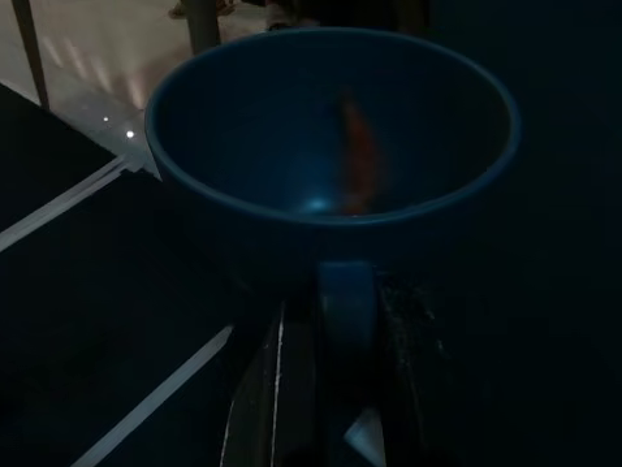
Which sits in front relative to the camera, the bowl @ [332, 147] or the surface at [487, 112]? the surface at [487, 112]
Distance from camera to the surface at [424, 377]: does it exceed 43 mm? yes
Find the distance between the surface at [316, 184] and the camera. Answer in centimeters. 18.6 cm
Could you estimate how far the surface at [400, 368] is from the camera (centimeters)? 7.9 cm
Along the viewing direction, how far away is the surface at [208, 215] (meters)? 0.107 m
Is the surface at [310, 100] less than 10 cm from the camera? no
